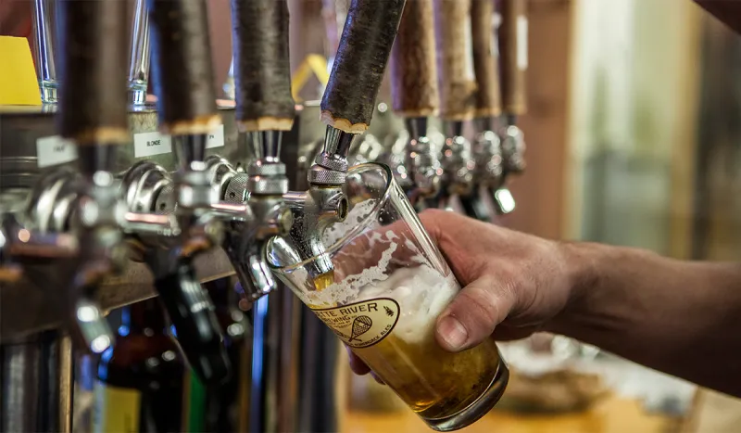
Say how far the spot at (114, 99) is from the glass rim seen at (357, 227). 18.7 centimeters
how far the spot at (342, 70) from the spot at (334, 118) 2.7 centimeters
Report the depth value at the glass rim. 74.2 centimeters
distance camera the spot at (7, 244) 66.6 centimeters
Which lies at a shorter distance from the camera: the spot at (334, 118) or the spot at (114, 99)? the spot at (114, 99)
